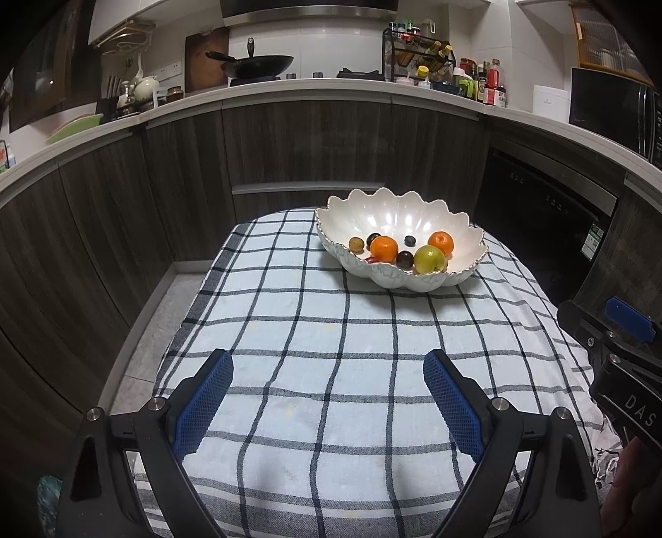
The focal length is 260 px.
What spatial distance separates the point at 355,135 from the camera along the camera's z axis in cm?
76.3

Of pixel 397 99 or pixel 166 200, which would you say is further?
pixel 166 200

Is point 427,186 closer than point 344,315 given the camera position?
No

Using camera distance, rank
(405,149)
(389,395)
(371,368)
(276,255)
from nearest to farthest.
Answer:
(389,395), (371,368), (276,255), (405,149)

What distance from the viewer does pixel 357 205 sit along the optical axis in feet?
1.553

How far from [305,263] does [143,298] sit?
83.8cm

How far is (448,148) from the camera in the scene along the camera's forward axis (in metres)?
0.775

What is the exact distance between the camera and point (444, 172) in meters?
0.838

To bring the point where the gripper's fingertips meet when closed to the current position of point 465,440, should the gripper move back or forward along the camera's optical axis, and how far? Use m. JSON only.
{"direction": "back", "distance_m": 0.068}

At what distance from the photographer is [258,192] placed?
2.915ft

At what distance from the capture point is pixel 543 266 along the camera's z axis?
539 mm

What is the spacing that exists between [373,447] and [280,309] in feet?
0.658

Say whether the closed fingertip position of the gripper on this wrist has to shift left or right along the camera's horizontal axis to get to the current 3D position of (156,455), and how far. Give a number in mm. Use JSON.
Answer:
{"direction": "left", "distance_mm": 45}

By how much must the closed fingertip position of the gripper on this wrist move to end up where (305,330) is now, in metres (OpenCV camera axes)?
(-0.026, 0.022, 0.167)

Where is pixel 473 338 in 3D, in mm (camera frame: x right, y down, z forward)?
(185, 72, 279)

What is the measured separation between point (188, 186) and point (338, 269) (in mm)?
808

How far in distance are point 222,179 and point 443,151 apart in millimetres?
834

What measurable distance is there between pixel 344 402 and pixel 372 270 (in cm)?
15.6

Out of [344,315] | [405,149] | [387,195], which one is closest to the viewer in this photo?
[344,315]

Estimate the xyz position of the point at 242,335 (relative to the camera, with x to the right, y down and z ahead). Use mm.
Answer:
(-100, 64, 285)

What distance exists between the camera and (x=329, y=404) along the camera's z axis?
0.222 meters

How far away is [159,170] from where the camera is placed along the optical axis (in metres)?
0.782

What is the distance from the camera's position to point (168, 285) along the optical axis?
1031 millimetres

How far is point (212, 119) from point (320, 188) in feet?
1.573

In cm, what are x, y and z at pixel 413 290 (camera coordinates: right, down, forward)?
(12.5, 1.2, 35.3)

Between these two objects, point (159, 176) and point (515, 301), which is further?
point (159, 176)

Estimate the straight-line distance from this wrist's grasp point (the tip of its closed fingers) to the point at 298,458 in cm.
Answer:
12.8
